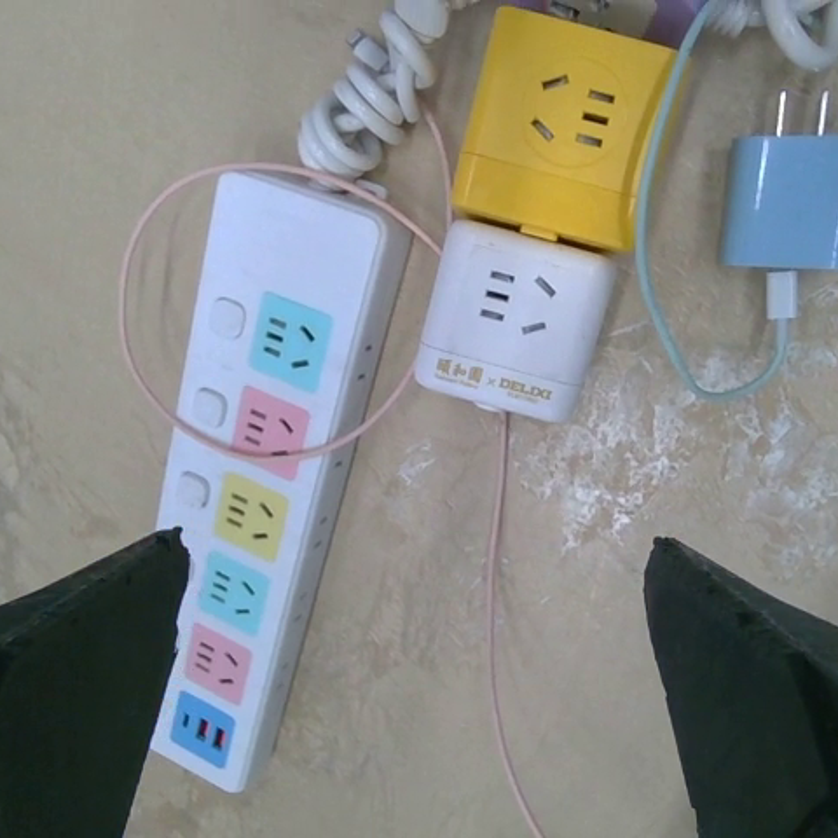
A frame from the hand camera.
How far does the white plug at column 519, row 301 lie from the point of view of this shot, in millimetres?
around 251 millimetres

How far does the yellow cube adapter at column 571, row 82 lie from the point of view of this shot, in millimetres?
around 229 millimetres

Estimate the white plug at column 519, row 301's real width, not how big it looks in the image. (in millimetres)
around 58 millimetres

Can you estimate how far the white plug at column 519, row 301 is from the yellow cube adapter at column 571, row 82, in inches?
around 2.7 inches

